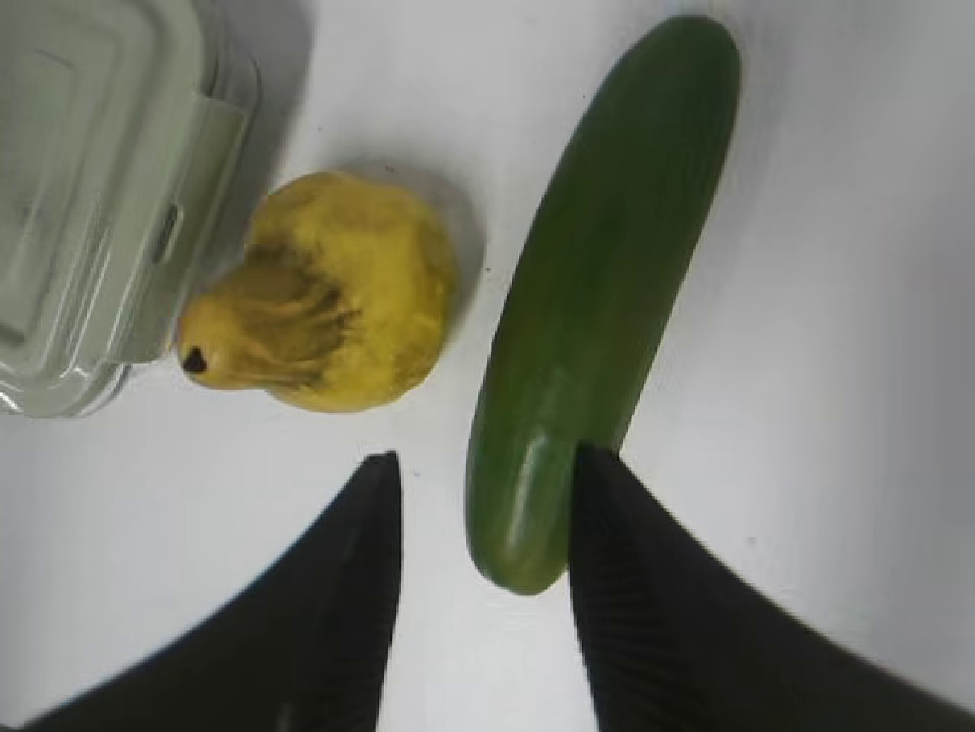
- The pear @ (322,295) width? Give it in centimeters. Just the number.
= 6.5
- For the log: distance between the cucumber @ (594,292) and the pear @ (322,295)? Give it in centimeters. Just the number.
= 7.5
